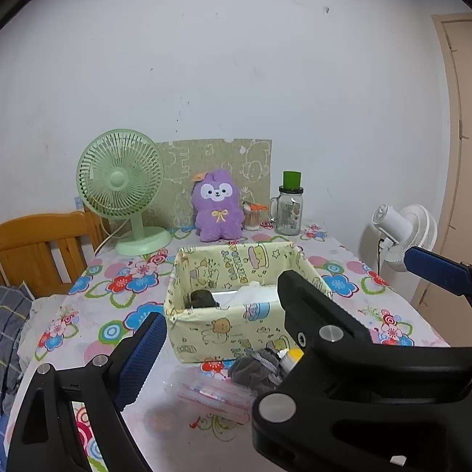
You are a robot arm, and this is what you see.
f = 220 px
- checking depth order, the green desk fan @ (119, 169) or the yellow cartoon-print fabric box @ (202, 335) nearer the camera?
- the yellow cartoon-print fabric box
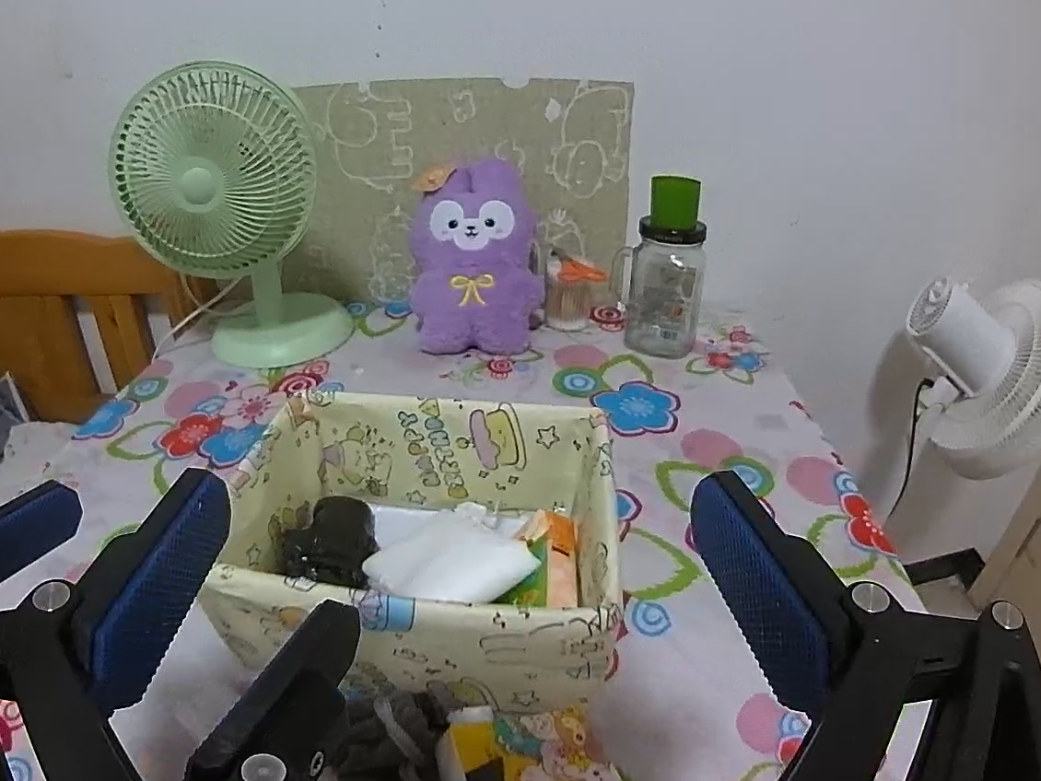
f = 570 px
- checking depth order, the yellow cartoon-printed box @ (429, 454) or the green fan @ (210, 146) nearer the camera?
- the yellow cartoon-printed box
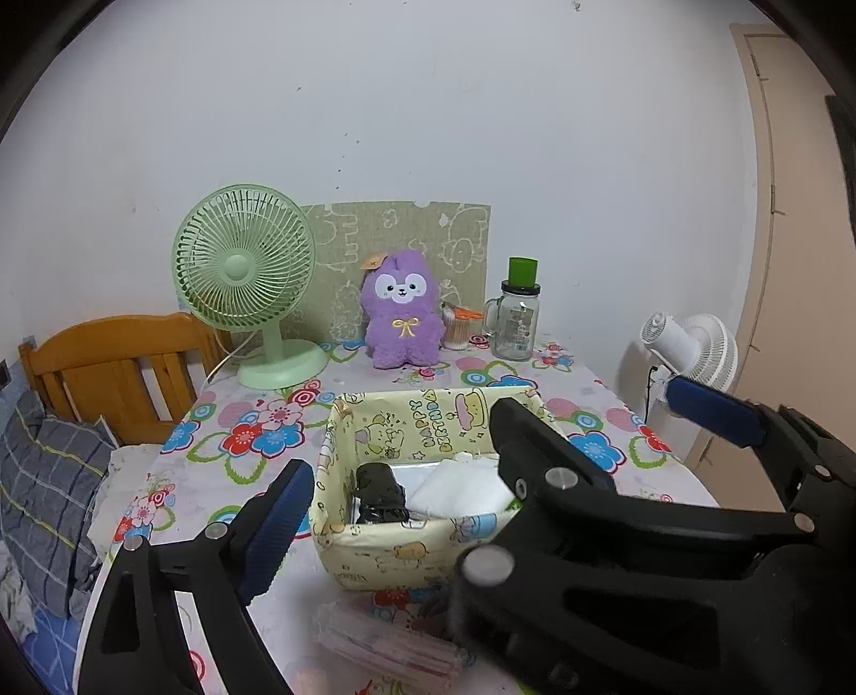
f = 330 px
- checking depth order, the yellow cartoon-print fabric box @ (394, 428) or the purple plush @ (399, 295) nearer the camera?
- the yellow cartoon-print fabric box
